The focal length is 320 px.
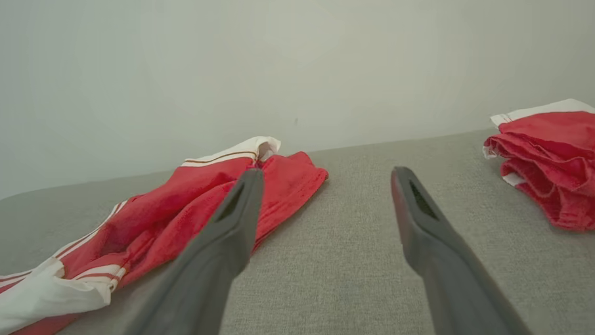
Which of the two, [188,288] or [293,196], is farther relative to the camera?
[293,196]

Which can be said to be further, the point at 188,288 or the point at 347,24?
the point at 347,24

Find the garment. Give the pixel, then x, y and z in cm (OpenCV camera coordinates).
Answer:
(182, 217), at (-10.6, 4.6, 31.3)

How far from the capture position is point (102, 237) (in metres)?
0.30

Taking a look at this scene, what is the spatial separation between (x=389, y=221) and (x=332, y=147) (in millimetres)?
362

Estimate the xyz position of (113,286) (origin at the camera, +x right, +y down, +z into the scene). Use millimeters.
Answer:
(-146, 94, 271)

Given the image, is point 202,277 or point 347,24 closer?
point 202,277

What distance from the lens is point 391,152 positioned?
0.42 metres

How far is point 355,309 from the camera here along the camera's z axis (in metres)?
0.22

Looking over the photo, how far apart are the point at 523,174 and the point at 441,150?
0.12m

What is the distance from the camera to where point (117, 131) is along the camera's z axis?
0.72m

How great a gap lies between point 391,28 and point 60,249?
0.54 metres

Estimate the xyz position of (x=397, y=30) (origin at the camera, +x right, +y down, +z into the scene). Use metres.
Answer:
(0.167, -0.230, 0.521)

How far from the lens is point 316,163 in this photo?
43.6 cm

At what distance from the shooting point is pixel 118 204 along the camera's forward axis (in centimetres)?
41.5

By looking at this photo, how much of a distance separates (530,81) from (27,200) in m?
0.86

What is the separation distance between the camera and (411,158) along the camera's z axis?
38.6 cm

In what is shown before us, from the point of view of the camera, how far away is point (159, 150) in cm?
72.2
